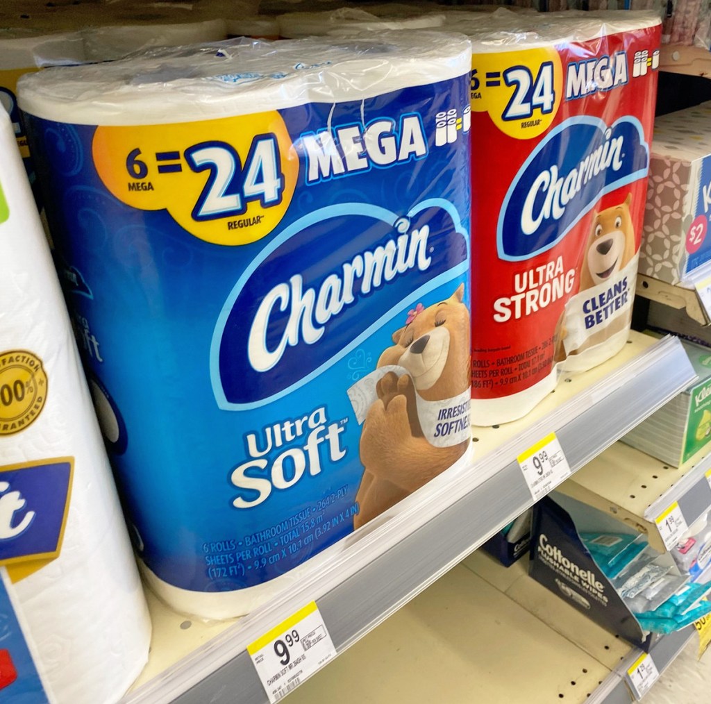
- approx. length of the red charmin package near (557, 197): 310 mm
